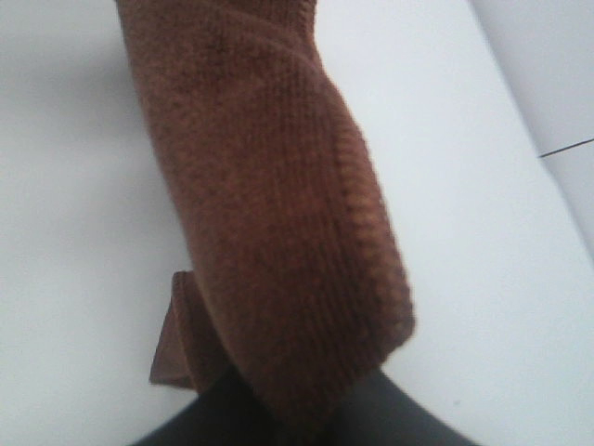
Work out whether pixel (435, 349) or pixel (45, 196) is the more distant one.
pixel (435, 349)
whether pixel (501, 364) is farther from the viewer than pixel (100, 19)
yes
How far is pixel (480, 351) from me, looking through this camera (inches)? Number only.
15.7
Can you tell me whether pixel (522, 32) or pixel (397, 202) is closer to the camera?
pixel (397, 202)
